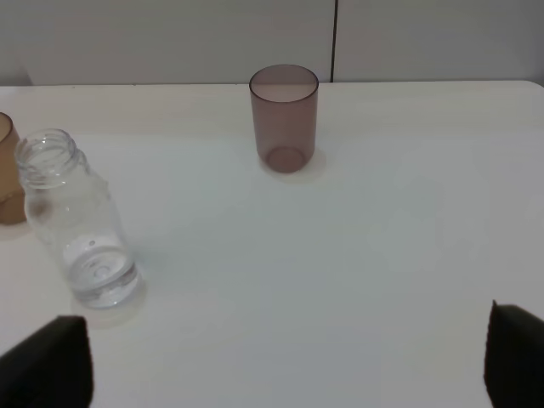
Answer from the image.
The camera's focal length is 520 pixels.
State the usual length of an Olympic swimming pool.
50 metres.
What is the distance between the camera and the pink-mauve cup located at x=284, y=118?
about 0.501 m
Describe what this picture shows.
A white table holds a clear open bottle, a translucent mauve cup and a partly visible orange-brown cup, with dark gripper fingers at the lower corners.
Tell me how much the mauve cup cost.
I can't tell its price from the photo.
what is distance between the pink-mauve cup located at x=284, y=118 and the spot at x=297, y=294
about 0.170 m
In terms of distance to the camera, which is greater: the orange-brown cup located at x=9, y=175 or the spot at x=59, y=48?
the spot at x=59, y=48
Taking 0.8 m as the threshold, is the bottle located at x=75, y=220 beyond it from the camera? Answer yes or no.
no
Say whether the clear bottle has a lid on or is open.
It's open, with no lid.
